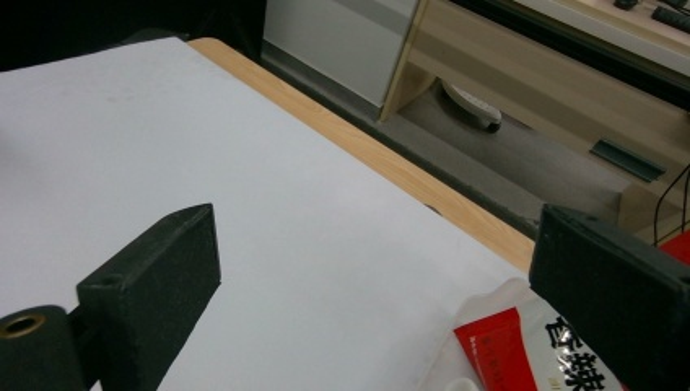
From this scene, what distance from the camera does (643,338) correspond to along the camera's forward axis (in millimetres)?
65

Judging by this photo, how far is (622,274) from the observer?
0.226 ft

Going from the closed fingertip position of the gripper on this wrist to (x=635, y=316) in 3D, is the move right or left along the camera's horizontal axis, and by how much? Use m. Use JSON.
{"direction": "right", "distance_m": 0.046}

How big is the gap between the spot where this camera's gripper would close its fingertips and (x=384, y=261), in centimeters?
29.5

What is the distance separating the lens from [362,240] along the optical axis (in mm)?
410

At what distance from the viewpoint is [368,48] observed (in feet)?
5.00

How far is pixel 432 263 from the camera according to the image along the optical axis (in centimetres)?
41.1

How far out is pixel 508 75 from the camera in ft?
4.21

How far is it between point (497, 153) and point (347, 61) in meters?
0.85

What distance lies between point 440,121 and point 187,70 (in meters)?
1.47

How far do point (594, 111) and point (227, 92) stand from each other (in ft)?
3.98

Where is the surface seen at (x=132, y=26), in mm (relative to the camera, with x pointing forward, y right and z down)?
(1490, -898, -722)

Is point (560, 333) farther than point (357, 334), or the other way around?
point (357, 334)

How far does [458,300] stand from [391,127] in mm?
1378

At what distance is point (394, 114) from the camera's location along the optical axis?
5.785ft

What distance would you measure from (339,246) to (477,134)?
1622 mm

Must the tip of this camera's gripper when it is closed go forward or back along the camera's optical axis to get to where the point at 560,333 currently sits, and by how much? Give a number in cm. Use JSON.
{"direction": "forward", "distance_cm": 16.0}

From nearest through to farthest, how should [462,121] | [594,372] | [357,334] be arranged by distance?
1. [594,372]
2. [357,334]
3. [462,121]

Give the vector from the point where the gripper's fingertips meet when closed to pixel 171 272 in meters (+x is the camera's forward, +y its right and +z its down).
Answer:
(-0.040, -0.044, 0.008)

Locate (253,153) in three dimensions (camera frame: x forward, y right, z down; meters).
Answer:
(0.469, -0.120, -0.056)

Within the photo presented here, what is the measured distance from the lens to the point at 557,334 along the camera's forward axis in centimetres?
27.4

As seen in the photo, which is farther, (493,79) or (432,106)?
(432,106)

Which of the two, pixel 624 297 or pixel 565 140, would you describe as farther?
pixel 565 140

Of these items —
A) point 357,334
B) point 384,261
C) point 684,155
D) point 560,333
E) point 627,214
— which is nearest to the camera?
point 560,333

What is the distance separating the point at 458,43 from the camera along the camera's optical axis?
132.8cm

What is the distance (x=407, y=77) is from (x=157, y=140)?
4.513 feet

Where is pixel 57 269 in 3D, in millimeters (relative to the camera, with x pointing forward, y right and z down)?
(311, -254, 65)
